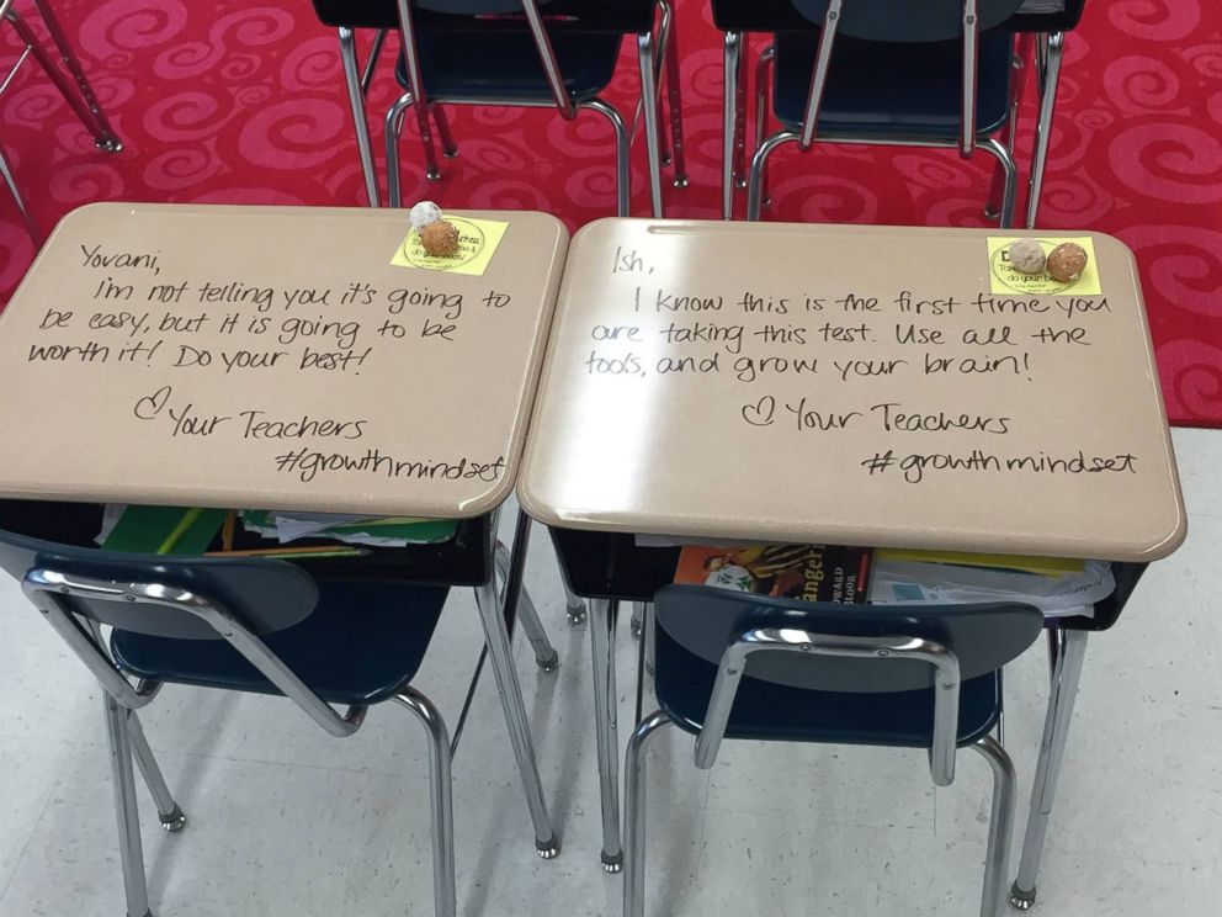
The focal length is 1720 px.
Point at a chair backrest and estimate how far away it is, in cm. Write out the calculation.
Position in the image: (846, 674)
Edges: (658, 623), (1027, 645)
Apparent size = √((1027 − 658)² + (645 − 623)²) = 370 px
Physical size ≈ 33.2 cm
Depth = focal length × physical size ÷ apparent size = 1720 × 33.2 ÷ 370 = 154.3 cm
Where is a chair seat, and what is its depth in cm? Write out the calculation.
Position in the image: (814, 706)
Edges: (654, 689), (994, 724)
Apparent size = √((994 − 654)² + (724 − 689)²) = 342 px
Physical size ≈ 35.8 cm
Depth = focal length × physical size ÷ apparent size = 1720 × 35.8 ÷ 342 = 180.0 cm
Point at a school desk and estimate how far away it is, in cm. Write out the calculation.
Position in the image: (844, 417)
Edges: (538, 397), (1164, 432)
Apparent size = √((1164 − 538)² + (432 − 397)²) = 627 px
Physical size ≈ 63.0 cm
Depth = focal length × physical size ÷ apparent size = 1720 × 63.0 ÷ 627 = 172.8 cm
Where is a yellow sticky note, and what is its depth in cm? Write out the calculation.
Position in the image: (466, 254)
Edges: (391, 261), (504, 234)
Apparent size = √((504 − 391)² + (261 − 234)²) = 116 px
Physical size ≈ 12.9 cm
Depth = focal length × physical size ÷ apparent size = 1720 × 12.9 ÷ 116 = 191.3 cm
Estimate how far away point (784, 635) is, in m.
1.519
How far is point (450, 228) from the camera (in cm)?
188.8
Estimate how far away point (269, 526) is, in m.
1.849
